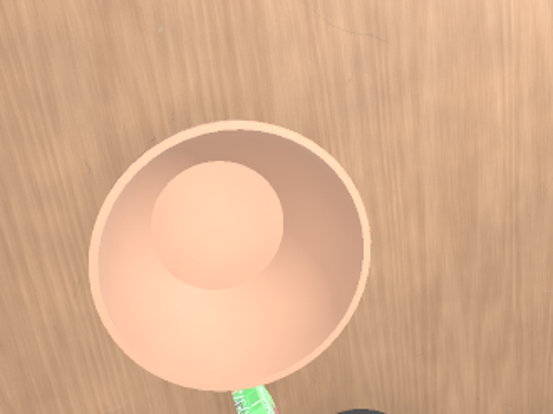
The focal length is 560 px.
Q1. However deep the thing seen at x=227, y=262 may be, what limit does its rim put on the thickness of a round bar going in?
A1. Around 12.7 centimeters.

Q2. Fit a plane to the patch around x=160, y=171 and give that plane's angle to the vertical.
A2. Around 29°.

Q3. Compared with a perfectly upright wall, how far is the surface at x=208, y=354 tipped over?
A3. Around 15°.

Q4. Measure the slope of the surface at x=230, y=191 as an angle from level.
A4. Around 0°.

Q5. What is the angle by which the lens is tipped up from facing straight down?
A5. Around 19°.

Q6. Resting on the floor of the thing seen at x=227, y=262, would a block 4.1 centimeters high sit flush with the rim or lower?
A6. Yes.

